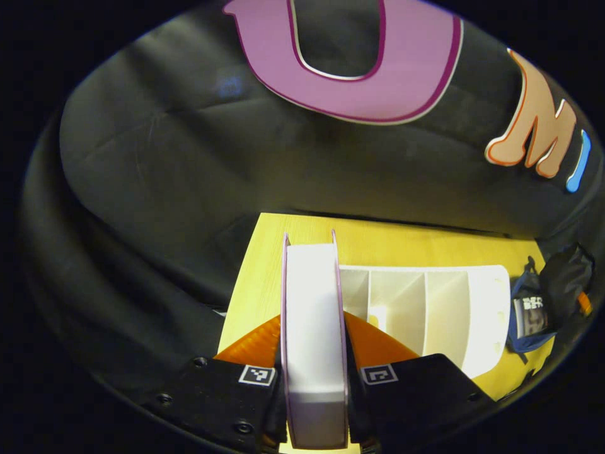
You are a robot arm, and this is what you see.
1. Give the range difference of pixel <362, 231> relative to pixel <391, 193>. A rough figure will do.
by 0.12 meters
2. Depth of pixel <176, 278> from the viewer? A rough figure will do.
Roughly 0.49 meters from the viewpoint.
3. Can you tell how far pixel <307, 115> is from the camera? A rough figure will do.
I'd say 0.25 meters.
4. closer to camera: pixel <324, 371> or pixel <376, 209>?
Pixel <324, 371>, by the look of it.
